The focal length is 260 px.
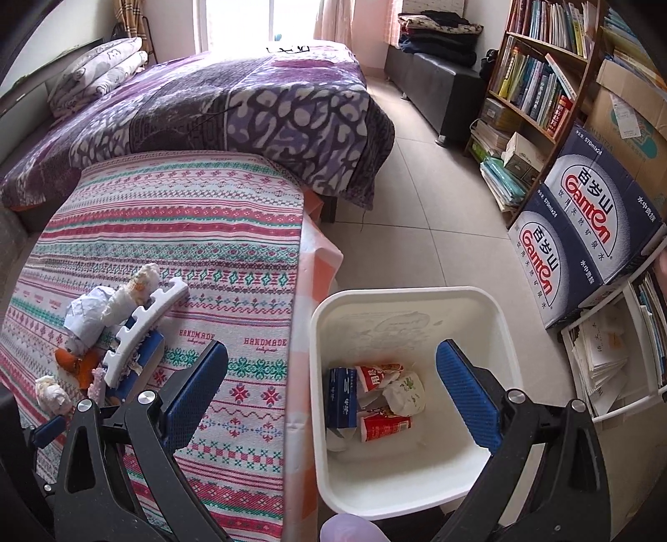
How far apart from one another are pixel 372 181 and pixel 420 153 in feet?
2.124

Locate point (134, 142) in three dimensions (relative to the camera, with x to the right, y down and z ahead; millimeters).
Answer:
(-458, -299, 402)

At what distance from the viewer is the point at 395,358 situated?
41.7 centimetres

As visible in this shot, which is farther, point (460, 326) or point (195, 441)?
point (460, 326)

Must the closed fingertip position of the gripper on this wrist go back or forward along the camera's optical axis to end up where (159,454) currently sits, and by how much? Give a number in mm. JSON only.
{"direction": "back", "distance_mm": 88}

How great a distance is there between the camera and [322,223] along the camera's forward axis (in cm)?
67.8

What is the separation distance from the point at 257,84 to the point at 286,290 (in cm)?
44.7

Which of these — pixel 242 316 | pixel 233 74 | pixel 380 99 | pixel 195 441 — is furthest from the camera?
pixel 380 99

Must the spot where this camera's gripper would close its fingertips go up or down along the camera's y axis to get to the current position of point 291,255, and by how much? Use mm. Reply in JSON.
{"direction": "up", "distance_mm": 55}

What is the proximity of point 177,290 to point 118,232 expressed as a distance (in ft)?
0.612

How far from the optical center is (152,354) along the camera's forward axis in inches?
7.31

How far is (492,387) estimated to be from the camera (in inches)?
2.80

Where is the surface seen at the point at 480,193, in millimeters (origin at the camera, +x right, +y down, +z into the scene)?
(571, -306, 848)

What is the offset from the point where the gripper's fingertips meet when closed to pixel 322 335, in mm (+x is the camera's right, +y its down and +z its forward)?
(-13, 34, 150)

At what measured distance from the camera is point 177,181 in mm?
341

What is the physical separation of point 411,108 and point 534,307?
136.2 cm

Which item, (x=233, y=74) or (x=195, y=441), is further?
(x=233, y=74)

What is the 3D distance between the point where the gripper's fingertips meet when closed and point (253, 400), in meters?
0.118

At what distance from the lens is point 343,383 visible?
39.3cm

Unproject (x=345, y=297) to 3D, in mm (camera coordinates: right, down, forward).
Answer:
(12, 25, 256)

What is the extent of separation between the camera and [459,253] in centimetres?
66.2

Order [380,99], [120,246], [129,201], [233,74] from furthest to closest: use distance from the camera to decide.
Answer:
[380,99] > [233,74] > [129,201] > [120,246]

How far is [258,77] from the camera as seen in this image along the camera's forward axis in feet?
1.489

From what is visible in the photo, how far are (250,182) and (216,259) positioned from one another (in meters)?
0.162

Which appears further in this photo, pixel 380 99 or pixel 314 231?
pixel 380 99

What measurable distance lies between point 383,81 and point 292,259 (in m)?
2.193

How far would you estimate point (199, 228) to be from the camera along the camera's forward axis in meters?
0.290
